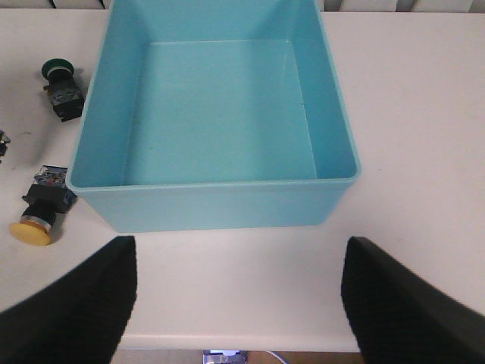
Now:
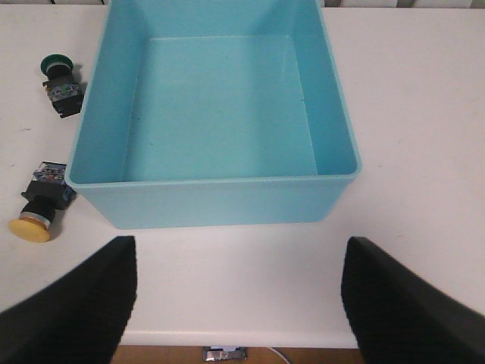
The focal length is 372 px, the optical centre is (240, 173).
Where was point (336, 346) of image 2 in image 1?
[335, 349]
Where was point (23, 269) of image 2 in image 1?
[24, 272]
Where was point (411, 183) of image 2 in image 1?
[410, 186]
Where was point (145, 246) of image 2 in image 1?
[144, 250]
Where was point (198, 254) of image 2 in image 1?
[198, 257]
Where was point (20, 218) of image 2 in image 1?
[20, 221]
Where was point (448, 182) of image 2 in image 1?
[447, 186]
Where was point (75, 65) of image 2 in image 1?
[76, 69]
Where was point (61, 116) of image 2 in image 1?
[62, 120]
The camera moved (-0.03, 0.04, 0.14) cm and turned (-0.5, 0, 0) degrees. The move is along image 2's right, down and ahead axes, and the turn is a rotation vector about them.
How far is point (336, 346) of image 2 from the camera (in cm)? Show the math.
Same point in image 1: (335, 349)
Lens distortion: small
Without the rotation = (335, 349) rotated by (0.5, 0, 0) degrees = (335, 345)
Parallax in x = 335 − 336 = -1 px, too small to triangulate
Depth by eye ≈ 34.0 cm
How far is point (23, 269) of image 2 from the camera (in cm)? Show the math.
Same point in image 1: (24, 272)
Lens distortion: small
Without the rotation = (24, 272) rotated by (0.5, 0, 0) degrees = (24, 269)
Parallax in x = 24 − 23 = 1 px, too small to triangulate
Depth by eye ≈ 36.5 cm
